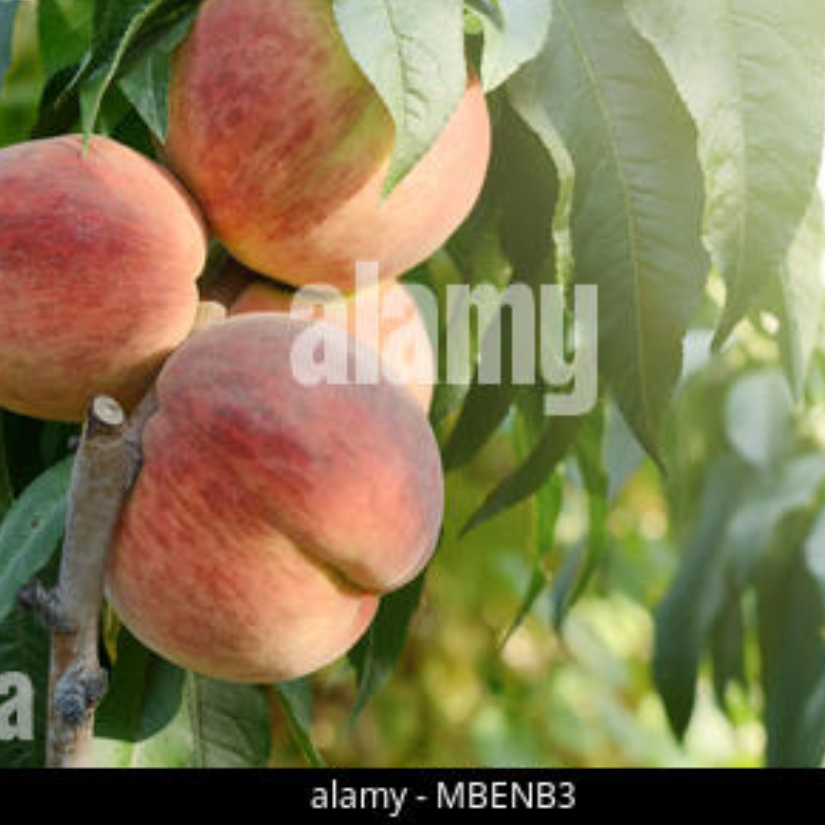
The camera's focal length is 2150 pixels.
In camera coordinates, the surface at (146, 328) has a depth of 17.3 in.
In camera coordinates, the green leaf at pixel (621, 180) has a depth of 18.5 in.
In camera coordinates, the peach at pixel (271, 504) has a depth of 16.8 in.
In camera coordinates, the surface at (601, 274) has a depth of 18.5 in.
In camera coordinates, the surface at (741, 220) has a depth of 17.8 in.
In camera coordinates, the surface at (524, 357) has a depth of 20.0 in.
